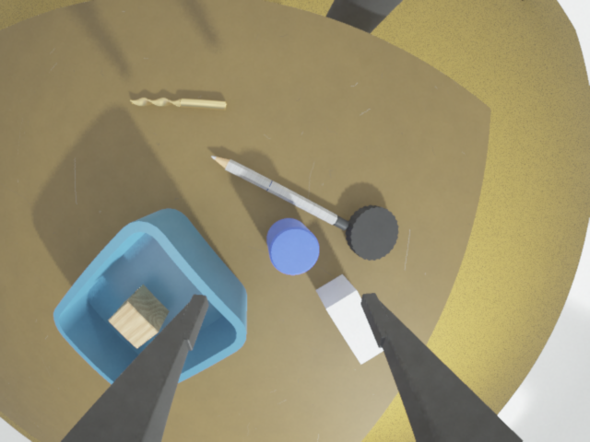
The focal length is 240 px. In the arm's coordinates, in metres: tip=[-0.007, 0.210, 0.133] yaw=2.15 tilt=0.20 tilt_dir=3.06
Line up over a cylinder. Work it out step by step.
Cylinder: at (291, 247)
Spot straight below the gripper: (273, 259)
Error right in the picture ≈ 0.015 m
Error up in the picture ≈ 0.010 m
Picture right, in the arm's axes = (cos(yaw), sin(yaw)) = (cos(2.15), sin(2.15)) = (-0.547, 0.837)
Picture up, in the arm's axes = (-sin(yaw), cos(yaw)) = (-0.837, -0.547)
Move = error right × picture right + error up × picture up = 0.015 × (-0.547, 0.837) + 0.010 × (-0.837, -0.547) = (-0.017, 0.007) m
Goal = tip + move = (-0.007, 0.210) + (-0.017, 0.007) = (-0.024, 0.217) m
Length of the move = √((-0.017)² + 0.007²) = 0.018 m
Lined up to begin with (within 0.02 m)? 0.018 < 0.02, so yes
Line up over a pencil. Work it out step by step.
Pencil: at (282, 192)
Spot straight below the gripper: (273, 259)
Error right in the picture ≈ 0.011 m
Error up in the picture ≈ 0.050 m
Picture right, in the arm's axes = (cos(yaw), sin(yaw)) = (cos(2.15), sin(2.15)) = (-0.547, 0.837)
Picture up, in the arm's axes = (-sin(yaw), cos(yaw)) = (-0.837, -0.547)
Move = error right × picture right + error up × picture up = 0.011 × (-0.547, 0.837) + 0.050 × (-0.837, -0.547) = (-0.048, -0.018) m
Goal = tip + move = (-0.007, 0.210) + (-0.048, -0.018) = (-0.055, 0.192) m
Length of the move = √((-0.048)² + (-0.018)²) = 0.051 m
Lined up to begin with (within 0.02 m)? 0.051 ≥ 0.02, so no
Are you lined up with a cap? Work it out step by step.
Cap: at (371, 232)
Spot straight below the gripper: (273, 259)
Error right in the picture ≈ 0.097 m
Error up in the picture ≈ 0.012 m
Picture right, in the arm's axes = (cos(yaw), sin(yaw)) = (cos(2.15), sin(2.15)) = (-0.547, 0.837)
Picture up, in the arm's axes = (-sin(yaw), cos(yaw)) = (-0.837, -0.547)
Move = error right × picture right + error up × picture up = 0.097 × (-0.547, 0.837) + 0.012 × (-0.837, -0.547) = (-0.063, 0.075) m
Goal = tip + move = (-0.007, 0.210) + (-0.063, 0.075) = (-0.070, 0.285) m
Length of the move = √((-0.063)² + 0.075²) = 0.098 m
Lined up (within 0.02 m)? 0.098 ≥ 0.02, so no
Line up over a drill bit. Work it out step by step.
Drill bit: at (182, 103)
Spot straight below the gripper: (273, 259)
Error right in the picture ≈ -0.079 m
Error up in the picture ≈ 0.134 m
Picture right, in the arm's axes = (cos(yaw), sin(yaw)) = (cos(2.15), sin(2.15)) = (-0.547, 0.837)
Picture up, in the arm's axes = (-sin(yaw), cos(yaw)) = (-0.837, -0.547)
Move = error right × picture right + error up × picture up = -0.079 × (-0.547, 0.837) + 0.134 × (-0.837, -0.547) = (-0.069, -0.139) m
Goal = tip + move = (-0.007, 0.210) + (-0.069, -0.139) = (-0.076, 0.071) m
Length of the move = √((-0.069)² + (-0.139)²) = 0.155 m
Lined up to begin with (within 0.02 m)? 0.155 ≥ 0.02, so no
